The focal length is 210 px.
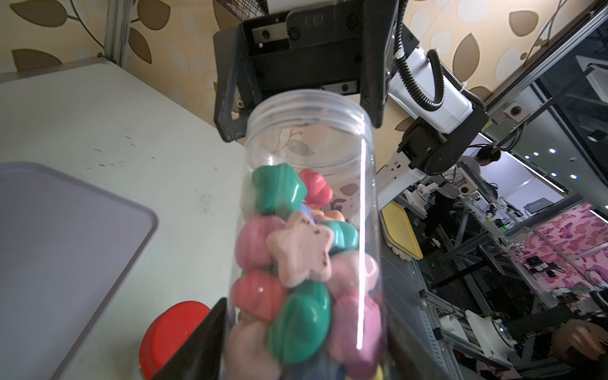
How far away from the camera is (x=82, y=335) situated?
26.2cm

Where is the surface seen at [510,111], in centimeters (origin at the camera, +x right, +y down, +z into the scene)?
(63.1, -22.1, 64.3)

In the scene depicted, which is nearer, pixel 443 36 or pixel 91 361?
pixel 91 361

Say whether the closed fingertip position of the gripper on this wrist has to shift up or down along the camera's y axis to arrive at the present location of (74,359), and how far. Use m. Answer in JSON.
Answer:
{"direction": "down", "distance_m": 0.136}

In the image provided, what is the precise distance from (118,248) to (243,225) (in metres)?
0.374

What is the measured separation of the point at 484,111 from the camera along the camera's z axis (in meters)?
0.353

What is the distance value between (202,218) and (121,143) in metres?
0.231

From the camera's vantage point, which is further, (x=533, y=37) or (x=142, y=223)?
(x=533, y=37)

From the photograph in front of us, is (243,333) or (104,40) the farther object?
(104,40)

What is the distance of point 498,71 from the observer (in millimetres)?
619

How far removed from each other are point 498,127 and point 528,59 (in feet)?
0.581

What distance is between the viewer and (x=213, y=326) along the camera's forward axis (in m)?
0.072

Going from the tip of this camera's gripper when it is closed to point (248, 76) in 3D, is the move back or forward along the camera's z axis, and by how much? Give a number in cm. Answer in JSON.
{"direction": "forward", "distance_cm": 5.9}

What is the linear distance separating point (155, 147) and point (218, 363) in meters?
0.567

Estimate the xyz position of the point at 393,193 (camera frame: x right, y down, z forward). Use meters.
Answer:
(0.200, 0.007, 0.470)

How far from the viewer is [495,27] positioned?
0.563m

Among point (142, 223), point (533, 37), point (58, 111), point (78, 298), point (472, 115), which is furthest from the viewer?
point (533, 37)

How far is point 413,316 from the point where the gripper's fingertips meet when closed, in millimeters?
758

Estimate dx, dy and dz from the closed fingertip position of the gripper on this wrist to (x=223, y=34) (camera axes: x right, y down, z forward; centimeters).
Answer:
(-5.8, -15.6, 5.8)

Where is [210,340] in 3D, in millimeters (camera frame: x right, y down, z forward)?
(-30, 45, 68)

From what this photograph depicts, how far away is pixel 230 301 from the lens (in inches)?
3.21

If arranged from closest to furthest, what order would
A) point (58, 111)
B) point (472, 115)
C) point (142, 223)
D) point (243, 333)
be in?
1. point (243, 333)
2. point (472, 115)
3. point (142, 223)
4. point (58, 111)

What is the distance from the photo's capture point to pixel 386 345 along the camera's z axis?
0.067 metres

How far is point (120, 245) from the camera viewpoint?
34.0 cm

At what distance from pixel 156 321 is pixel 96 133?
1.390 feet

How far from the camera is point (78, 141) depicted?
407 millimetres
